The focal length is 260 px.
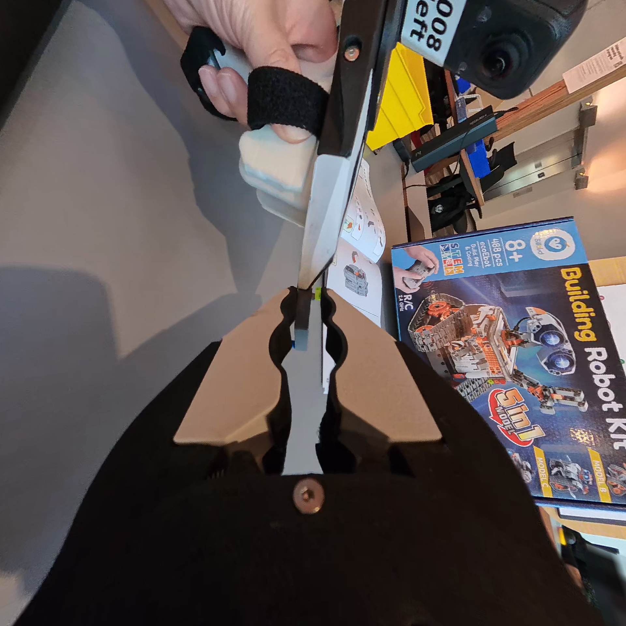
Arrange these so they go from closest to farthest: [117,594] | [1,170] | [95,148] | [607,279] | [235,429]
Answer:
1. [117,594]
2. [235,429]
3. [1,170]
4. [95,148]
5. [607,279]

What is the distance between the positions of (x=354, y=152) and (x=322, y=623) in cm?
14.6

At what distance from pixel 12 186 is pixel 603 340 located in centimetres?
49.5

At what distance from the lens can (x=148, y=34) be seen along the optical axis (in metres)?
0.185

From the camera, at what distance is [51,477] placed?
0.111 m

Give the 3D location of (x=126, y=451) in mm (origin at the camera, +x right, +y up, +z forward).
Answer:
(-44, -32, 62)

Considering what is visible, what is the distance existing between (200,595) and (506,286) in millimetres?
401

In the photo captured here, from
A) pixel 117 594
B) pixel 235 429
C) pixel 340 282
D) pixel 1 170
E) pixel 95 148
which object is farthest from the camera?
pixel 340 282

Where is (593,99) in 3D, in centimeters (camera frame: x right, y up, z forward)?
(460.0, 349.9, 430.6)

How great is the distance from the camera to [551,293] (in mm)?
316

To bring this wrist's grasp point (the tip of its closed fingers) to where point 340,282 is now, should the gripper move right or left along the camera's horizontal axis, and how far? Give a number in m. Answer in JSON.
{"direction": "right", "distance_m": 0.033}

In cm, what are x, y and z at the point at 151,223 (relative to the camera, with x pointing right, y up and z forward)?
(-10.0, 5.5, 16.3)

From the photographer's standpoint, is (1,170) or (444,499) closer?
(444,499)

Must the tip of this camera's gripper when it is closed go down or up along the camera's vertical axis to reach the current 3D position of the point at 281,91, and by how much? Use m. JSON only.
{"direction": "up", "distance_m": 0.087}

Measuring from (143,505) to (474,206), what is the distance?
339.4 centimetres

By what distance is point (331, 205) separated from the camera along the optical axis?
125mm

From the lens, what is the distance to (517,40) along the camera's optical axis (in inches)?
4.95

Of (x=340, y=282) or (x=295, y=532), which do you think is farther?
(x=340, y=282)

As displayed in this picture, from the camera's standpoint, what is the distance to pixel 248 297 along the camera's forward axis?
208 mm

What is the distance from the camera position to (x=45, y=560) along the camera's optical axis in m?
0.106

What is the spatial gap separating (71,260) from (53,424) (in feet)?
0.251

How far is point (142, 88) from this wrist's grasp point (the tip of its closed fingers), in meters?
0.177

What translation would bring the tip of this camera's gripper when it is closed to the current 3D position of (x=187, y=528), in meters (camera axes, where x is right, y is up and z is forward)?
(-0.020, -0.051, -0.107)

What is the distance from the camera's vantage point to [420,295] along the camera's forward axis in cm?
36.3

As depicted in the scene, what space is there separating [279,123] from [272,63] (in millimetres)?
26

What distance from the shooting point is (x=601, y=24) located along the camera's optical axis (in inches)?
161.74
